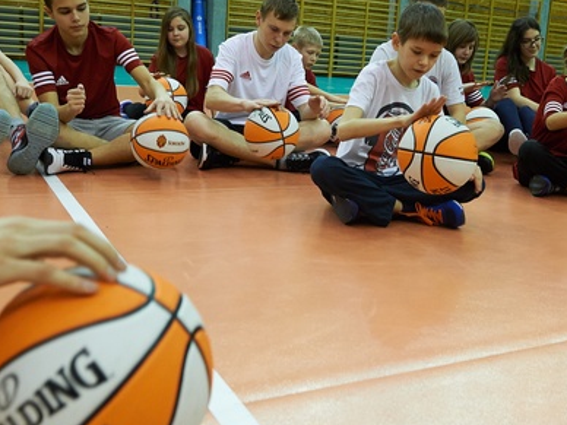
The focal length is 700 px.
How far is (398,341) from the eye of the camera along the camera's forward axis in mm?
1939

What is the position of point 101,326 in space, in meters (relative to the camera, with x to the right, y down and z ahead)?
(-0.26, 0.16, 1.03)

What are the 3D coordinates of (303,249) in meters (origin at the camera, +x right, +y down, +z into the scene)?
(0.08, 0.15, 2.83)

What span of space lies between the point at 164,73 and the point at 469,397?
175 inches

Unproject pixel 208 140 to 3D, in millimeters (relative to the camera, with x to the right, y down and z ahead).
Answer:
(-484, -465, 4618)

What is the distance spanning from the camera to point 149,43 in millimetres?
13115

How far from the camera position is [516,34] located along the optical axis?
562 cm

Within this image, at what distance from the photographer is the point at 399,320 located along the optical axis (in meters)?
2.09

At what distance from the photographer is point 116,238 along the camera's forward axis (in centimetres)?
283

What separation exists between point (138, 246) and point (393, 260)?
0.99m

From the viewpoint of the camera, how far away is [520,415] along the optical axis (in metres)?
1.54

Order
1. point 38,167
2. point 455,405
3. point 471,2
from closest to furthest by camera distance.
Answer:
point 455,405, point 38,167, point 471,2

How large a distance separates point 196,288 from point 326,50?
12.5m

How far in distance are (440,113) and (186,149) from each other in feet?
5.07

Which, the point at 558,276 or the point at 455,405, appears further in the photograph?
the point at 558,276

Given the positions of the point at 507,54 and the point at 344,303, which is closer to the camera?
the point at 344,303

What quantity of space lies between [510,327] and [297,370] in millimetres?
730

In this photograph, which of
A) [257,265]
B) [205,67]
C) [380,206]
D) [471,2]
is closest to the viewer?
[257,265]

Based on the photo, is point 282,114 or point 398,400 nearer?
point 398,400

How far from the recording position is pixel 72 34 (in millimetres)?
4279

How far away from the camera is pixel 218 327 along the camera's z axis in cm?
197

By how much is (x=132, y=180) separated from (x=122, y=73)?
8.52m

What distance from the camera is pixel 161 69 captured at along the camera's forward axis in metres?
5.61
